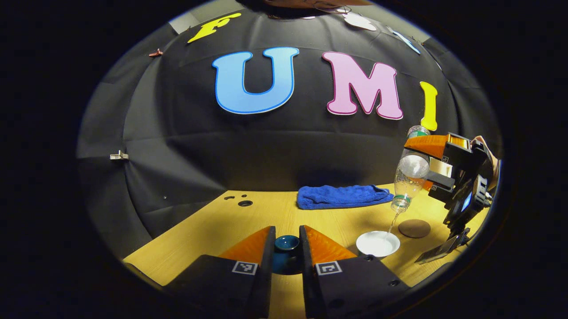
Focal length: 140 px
**Question:** The spot at (306, 149) is how far from the wooden table seen at (213, 235)?
1. 251 mm
2. 142 mm
3. 442 mm
4. 81 mm
**Answer:** 3.

**Question:** Could you tell me how far apart the dark blue teacup lid seen at (286, 253) and the folded blue towel seen at (341, 196) really are?
1. 246 mm
2. 838 mm
3. 454 mm
4. 133 mm
**Answer:** 3.

**Question:** does the folded blue towel seen at (341, 196) sit closer to the lens than the dark blue teacup lid seen at (286, 253) does
1. No
2. Yes
**Answer:** 1.

**Question:** Out of the wooden table seen at (213, 235) and the spot at (246, 122), which is closer in?
1. the spot at (246, 122)
2. the wooden table seen at (213, 235)
**Answer:** 2.

**Question:** Next, the distance between the spot at (337, 119) and the spot at (246, 122).
1. 194 mm
2. 115 mm
3. 329 mm
**Answer:** 3.

**Question:** What's the camera depth reading for the spot at (337, 119)?
1. 469 mm
2. 1695 mm
3. 891 mm
4. 3225 mm
**Answer:** 1.

**Question:** How far away from the viewer does the spot at (202, 146) sit?
1. 509 mm
2. 966 mm
**Answer:** 1.

